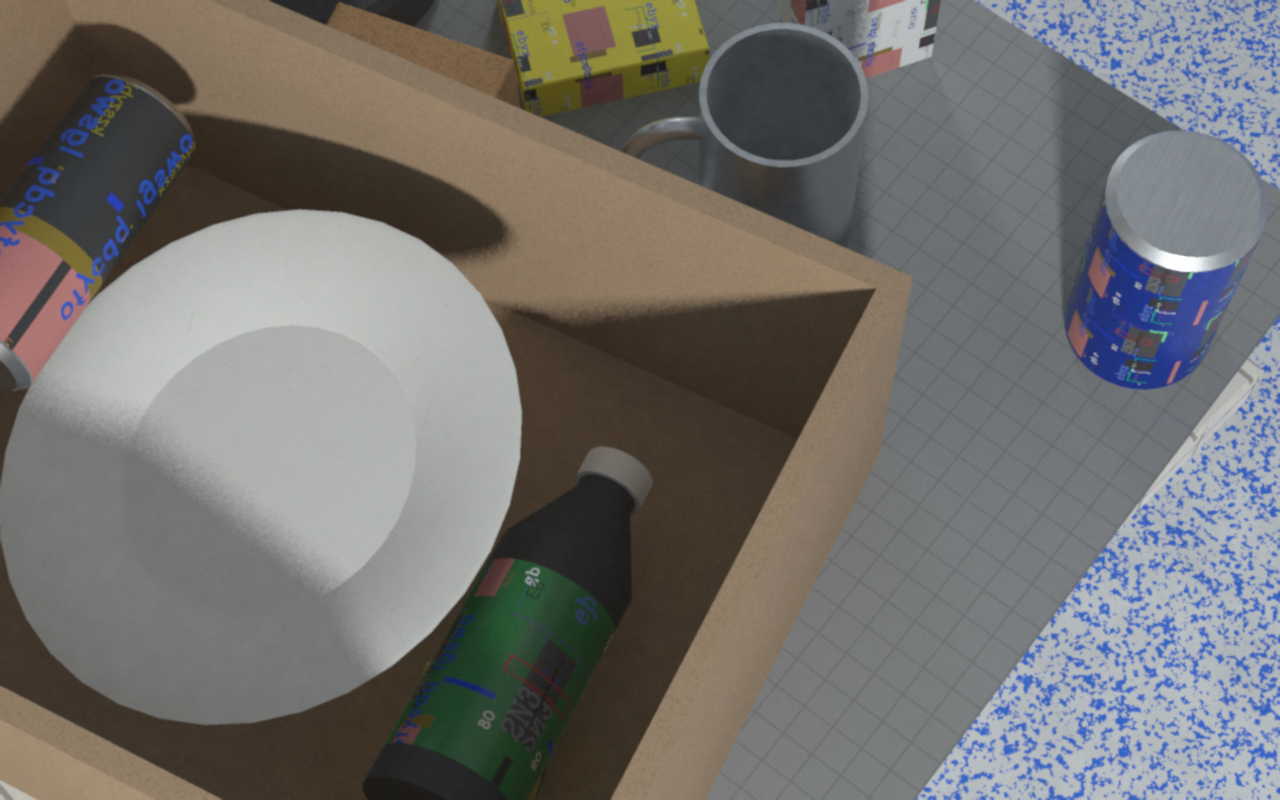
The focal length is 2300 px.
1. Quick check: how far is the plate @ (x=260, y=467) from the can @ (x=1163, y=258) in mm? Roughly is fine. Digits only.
372
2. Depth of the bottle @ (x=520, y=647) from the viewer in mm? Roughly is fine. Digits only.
885
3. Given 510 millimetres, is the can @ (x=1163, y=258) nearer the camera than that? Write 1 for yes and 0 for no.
0
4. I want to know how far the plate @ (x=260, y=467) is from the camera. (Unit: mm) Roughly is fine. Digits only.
919
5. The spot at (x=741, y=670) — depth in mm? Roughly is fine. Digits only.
885
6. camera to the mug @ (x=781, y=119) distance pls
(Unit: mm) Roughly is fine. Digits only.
1050
